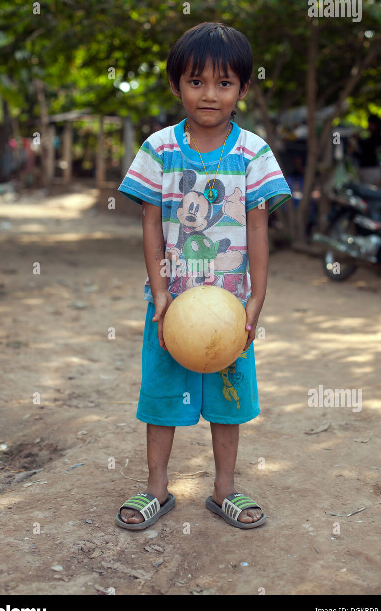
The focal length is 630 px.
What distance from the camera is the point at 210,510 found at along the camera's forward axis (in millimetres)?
2536

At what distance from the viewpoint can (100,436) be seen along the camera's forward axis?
3.21 meters

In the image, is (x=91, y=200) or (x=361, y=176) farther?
(x=91, y=200)

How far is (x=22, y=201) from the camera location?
20.2m

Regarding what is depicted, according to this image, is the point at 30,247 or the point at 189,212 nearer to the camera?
the point at 189,212

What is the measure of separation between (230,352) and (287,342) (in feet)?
9.72

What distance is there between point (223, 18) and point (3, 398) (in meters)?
6.17

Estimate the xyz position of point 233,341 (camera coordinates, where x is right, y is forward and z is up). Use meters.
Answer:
(0.14, 2.14, -0.12)

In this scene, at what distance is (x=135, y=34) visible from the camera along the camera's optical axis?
8505mm

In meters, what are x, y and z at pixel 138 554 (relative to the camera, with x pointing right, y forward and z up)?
(-0.18, 2.23, -0.88)

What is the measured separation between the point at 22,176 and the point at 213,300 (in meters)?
23.4

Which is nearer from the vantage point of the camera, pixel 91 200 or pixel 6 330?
pixel 6 330

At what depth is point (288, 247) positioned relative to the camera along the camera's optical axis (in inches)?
390

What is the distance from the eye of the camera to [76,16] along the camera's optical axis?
320 inches

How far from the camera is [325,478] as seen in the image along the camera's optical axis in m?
2.80

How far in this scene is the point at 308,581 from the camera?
2.05 m

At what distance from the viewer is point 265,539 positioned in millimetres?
2311

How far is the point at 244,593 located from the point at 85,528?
0.67 meters

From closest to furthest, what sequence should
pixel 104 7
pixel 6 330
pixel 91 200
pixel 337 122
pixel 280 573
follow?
pixel 280 573 → pixel 6 330 → pixel 104 7 → pixel 337 122 → pixel 91 200

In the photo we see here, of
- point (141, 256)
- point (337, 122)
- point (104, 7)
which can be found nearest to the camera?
point (104, 7)

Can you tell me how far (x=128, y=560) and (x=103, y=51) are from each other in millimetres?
8786

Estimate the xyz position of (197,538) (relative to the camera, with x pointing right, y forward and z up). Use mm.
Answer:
(24, 2324, -856)

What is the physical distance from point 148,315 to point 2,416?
1508mm
